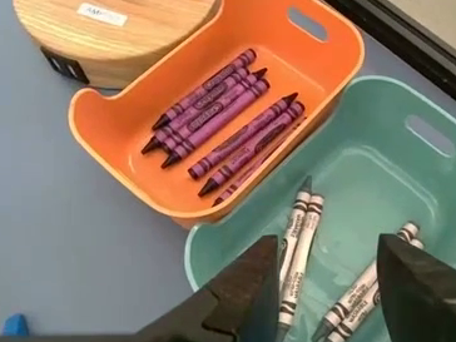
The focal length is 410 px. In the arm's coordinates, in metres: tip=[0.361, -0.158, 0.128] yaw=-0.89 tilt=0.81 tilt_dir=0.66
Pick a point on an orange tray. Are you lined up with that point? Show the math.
Orange tray: at (285, 58)
Where the gripper would land if lowered vertically: (303, 322)
Error right in the image ≈ -0.012 m
Error up in the image ≈ 0.179 m
Image right, in the arm's axes = (cos(yaw), sin(yaw)) = (cos(-0.89), sin(-0.89)) = (0.629, -0.777)
Image up, in the arm's axes = (-sin(yaw), cos(yaw)) = (0.777, 0.629)
Move = error right * image right + error up * image up = -0.012 * (0.629, -0.777) + 0.179 * (0.777, 0.629) = (0.132, 0.122) m
Target = tip + move = (0.361, -0.158) + (0.132, 0.122) = (0.493, -0.036) m
Distance to move = sqrt(0.132^2 + 0.122^2) = 0.180 m
Lined up (within 0.02 m)? 0.180 >= 0.02, so no
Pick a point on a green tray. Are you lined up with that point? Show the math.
Green tray: at (348, 247)
Where the gripper would land if lowered vertically: (303, 322)
Error right in the image ≈ 0.028 m
Error up in the image ≈ 0.044 m
Image right, in the arm's axes = (cos(yaw), sin(yaw)) = (cos(-0.89), sin(-0.89)) = (0.629, -0.777)
Image up, in the arm's axes = (-sin(yaw), cos(yaw)) = (0.777, 0.629)
Move = error right * image right + error up * image up = 0.028 * (0.629, -0.777) + 0.044 * (0.777, 0.629) = (0.052, 0.006) m
Target = tip + move = (0.361, -0.158) + (0.052, 0.006) = (0.413, -0.152) m
Distance to move = sqrt(0.052^2 + 0.006^2) = 0.052 m
Lined up (within 0.02 m)? 0.052 >= 0.02, so no
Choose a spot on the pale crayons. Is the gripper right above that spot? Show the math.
Pale crayons: at (295, 247)
Where the gripper would land if lowered vertically: (303, 322)
Error right in the image ≈ -0.005 m
Error up in the image ≈ 0.041 m
Image right, in the arm's axes = (cos(yaw), sin(yaw)) = (cos(-0.89), sin(-0.89)) = (0.629, -0.777)
Image up, in the arm's axes = (-sin(yaw), cos(yaw)) = (0.777, 0.629)
Move = error right * image right + error up * image up = -0.005 * (0.629, -0.777) + 0.041 * (0.777, 0.629) = (0.029, 0.030) m
Target = tip + move = (0.361, -0.158) + (0.029, 0.030) = (0.390, -0.128) m
Distance to move = sqrt(0.029^2 + 0.030^2) = 0.042 m
Lined up (within 0.02 m)? 0.042 >= 0.02, so no
